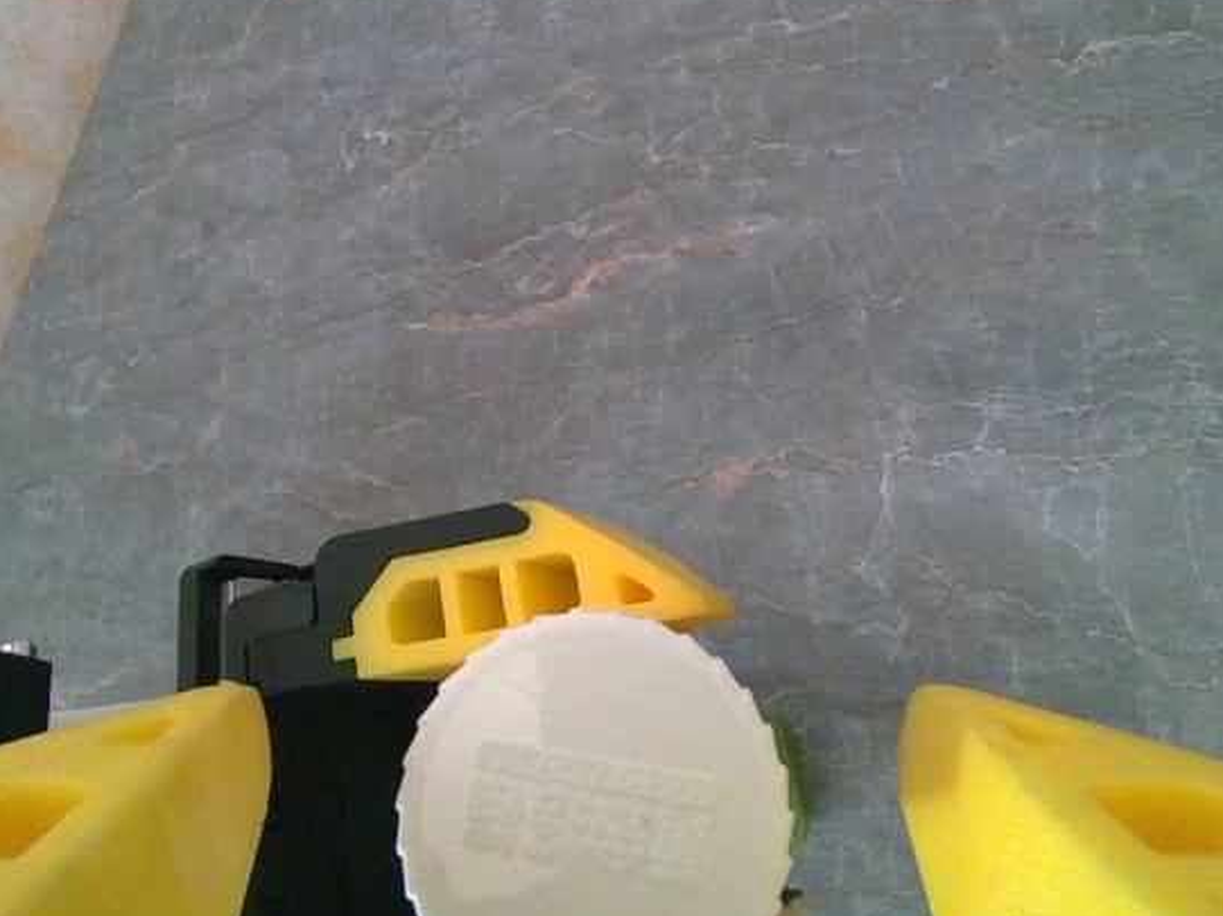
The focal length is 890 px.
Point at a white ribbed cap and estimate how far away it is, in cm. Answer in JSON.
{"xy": [595, 788], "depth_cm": 10.0}
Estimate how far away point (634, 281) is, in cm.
39.2
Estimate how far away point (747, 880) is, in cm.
9.2
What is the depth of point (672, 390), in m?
0.372
